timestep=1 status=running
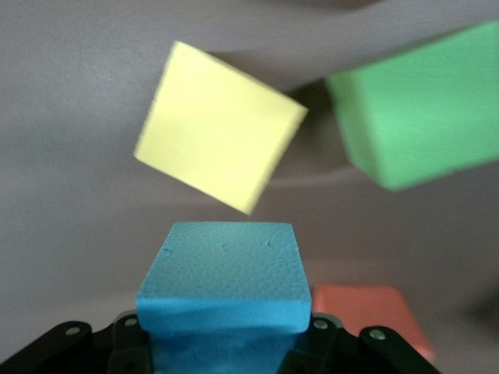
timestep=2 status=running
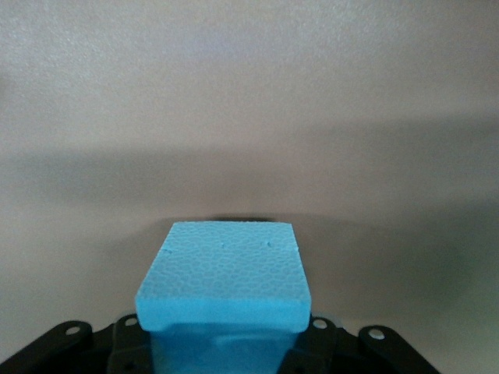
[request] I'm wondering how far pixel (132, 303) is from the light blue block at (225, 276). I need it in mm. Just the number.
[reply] 113
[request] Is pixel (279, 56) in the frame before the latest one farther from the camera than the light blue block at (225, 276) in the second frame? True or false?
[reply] true
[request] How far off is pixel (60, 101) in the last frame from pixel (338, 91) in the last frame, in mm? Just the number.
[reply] 142
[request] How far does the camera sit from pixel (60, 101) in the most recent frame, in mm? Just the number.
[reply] 155
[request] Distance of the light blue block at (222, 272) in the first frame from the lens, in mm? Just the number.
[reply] 112
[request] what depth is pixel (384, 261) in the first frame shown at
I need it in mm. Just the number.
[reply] 234
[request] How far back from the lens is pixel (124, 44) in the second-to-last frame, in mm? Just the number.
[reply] 186
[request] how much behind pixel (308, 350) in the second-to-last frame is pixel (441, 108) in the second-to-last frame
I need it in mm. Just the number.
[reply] 42
